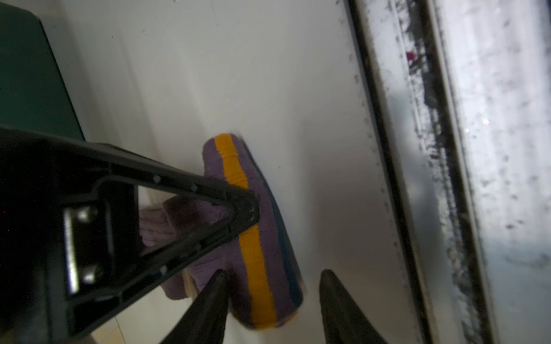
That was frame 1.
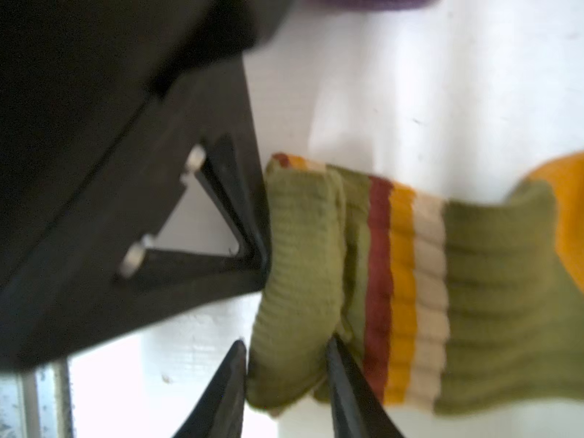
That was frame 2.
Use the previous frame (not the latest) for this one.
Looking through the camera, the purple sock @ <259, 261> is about ten centimetres away.
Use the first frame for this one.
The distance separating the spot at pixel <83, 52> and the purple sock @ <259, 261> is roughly thirty centimetres.
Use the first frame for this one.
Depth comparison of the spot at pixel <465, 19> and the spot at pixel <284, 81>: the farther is the spot at pixel <284, 81>.
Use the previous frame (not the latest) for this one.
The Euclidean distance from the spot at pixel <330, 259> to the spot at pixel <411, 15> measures ten centimetres.
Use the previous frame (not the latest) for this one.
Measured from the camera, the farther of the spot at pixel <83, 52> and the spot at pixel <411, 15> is the spot at pixel <83, 52>.
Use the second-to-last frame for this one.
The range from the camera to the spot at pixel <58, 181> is six centimetres.
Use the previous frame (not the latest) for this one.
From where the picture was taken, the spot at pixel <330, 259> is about ten centimetres away.
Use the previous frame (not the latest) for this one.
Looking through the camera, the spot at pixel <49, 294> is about six centimetres away.
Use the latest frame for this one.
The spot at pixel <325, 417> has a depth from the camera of twelve centimetres.
